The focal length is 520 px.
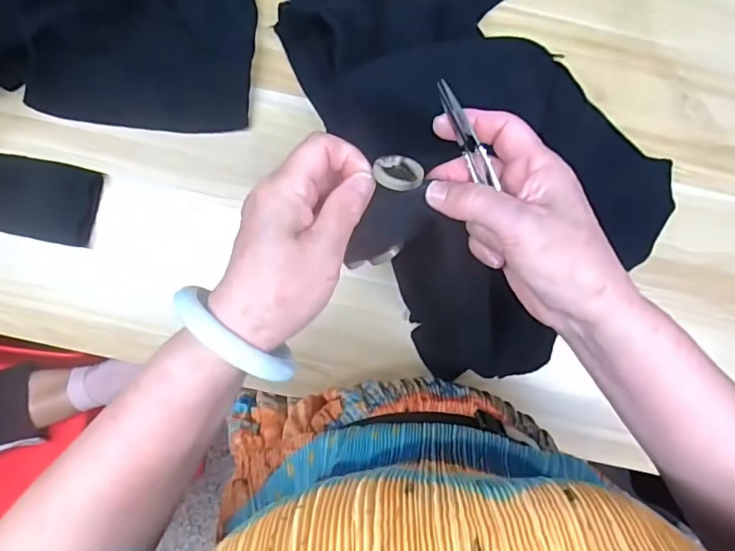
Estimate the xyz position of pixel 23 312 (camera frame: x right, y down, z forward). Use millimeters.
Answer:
(-360, 39, 544)

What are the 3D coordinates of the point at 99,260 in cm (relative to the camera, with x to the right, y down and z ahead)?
(-29.0, -1.7, 56.3)

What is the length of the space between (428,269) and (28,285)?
0.417 meters

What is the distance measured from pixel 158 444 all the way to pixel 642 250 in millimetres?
480

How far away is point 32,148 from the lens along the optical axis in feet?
1.759

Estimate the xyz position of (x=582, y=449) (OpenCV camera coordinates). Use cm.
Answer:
(23.4, 19.0, 56.7)

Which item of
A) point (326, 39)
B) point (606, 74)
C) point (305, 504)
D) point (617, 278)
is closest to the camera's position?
point (305, 504)

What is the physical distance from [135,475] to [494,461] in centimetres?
19.7

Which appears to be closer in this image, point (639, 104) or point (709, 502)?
point (709, 502)

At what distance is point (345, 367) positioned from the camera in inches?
22.09

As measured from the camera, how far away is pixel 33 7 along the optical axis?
46.9cm

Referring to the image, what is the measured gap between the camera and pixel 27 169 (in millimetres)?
522

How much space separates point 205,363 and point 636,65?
0.543 metres

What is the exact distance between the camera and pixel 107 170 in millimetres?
545

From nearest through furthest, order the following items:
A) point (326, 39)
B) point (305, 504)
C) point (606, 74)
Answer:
point (305, 504) → point (326, 39) → point (606, 74)

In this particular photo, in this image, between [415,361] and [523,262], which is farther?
[415,361]

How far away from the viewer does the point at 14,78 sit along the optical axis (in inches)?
20.26

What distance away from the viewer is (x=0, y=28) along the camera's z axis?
18.49 inches

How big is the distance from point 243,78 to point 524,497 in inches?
18.41

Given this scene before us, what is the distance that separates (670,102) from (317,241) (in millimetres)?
495

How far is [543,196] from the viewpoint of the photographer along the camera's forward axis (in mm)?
259

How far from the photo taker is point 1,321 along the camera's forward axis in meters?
0.538

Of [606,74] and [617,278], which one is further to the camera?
[606,74]
